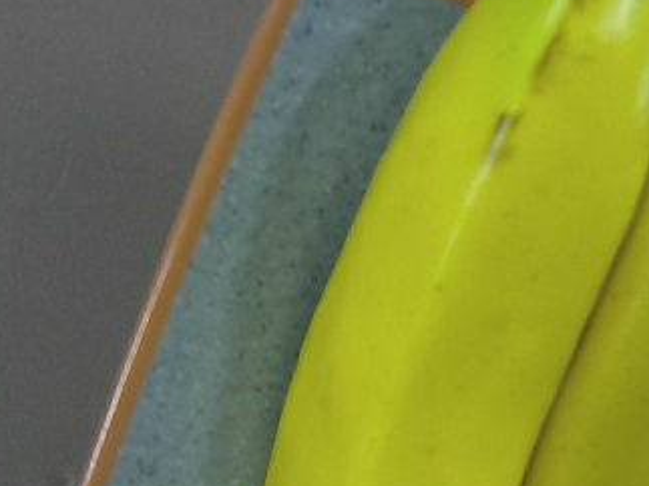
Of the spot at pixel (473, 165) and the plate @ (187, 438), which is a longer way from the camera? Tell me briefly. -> The plate @ (187, 438) is deeper.
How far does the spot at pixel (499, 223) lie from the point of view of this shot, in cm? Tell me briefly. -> Its depth is about 13.3 centimetres.
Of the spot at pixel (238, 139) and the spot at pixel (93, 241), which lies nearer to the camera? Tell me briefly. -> The nearer one is the spot at pixel (238, 139).
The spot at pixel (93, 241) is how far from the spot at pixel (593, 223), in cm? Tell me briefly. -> About 11.7 centimetres.
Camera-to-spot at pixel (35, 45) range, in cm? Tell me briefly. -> Looks like 20.6 centimetres.
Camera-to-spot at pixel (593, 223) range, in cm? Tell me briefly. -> I'd say 13.6 centimetres.
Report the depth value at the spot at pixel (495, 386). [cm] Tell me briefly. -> Maybe 14.0 centimetres.
